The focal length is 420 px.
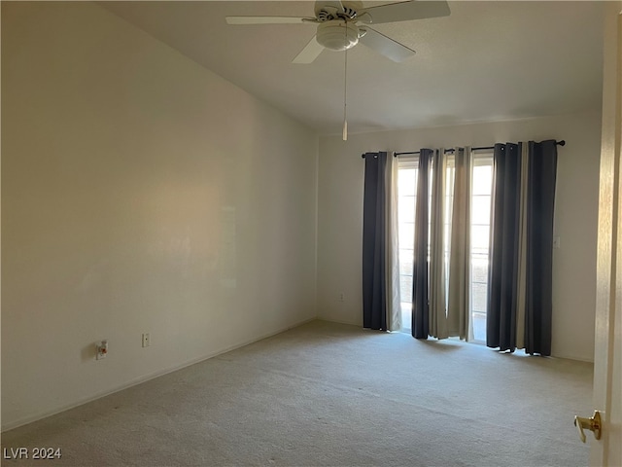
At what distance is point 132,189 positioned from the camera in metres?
3.20

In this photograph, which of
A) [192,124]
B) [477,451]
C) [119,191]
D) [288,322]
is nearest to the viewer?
[477,451]

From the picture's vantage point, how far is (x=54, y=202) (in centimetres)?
268

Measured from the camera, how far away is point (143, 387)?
10.6 feet

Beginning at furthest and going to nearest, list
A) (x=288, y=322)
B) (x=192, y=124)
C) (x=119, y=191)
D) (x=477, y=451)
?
(x=288, y=322) > (x=192, y=124) > (x=119, y=191) > (x=477, y=451)

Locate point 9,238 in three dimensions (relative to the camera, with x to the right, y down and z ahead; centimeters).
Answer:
(-176, 3, 245)

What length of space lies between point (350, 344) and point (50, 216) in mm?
3113

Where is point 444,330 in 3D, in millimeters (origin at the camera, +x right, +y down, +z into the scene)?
(1513, 1095, 4762)

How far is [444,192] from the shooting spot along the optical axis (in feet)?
15.7

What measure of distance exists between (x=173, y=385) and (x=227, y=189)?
1.85 metres

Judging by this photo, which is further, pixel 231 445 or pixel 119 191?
pixel 119 191

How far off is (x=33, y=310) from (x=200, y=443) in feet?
4.29

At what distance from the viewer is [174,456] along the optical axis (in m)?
2.31

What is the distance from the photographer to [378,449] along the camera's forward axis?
2436 mm

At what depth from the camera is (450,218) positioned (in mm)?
4758

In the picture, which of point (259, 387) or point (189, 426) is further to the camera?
point (259, 387)

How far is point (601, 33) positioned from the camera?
269 centimetres

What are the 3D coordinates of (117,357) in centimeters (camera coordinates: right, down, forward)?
(-144, 92, 313)

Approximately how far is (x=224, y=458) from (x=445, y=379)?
6.73ft

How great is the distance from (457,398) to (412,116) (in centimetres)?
292

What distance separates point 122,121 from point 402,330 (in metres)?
3.83

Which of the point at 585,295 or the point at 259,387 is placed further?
the point at 585,295

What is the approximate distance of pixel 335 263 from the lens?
5637mm
